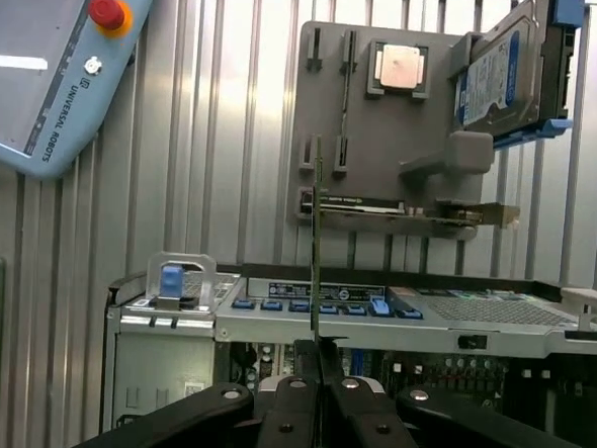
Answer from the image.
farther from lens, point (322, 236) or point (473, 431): point (322, 236)
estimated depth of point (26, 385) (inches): 17
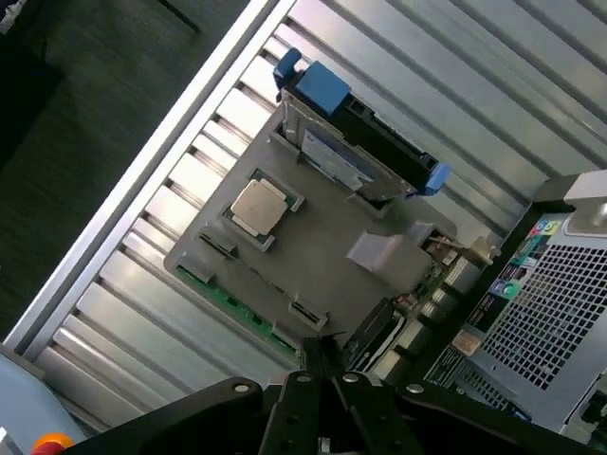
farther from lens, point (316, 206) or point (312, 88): point (316, 206)
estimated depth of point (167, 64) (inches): 47
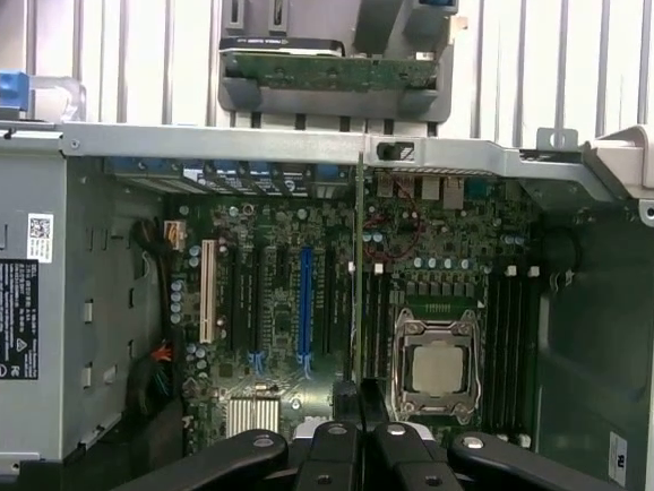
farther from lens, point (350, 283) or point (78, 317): point (350, 283)
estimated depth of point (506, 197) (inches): 14
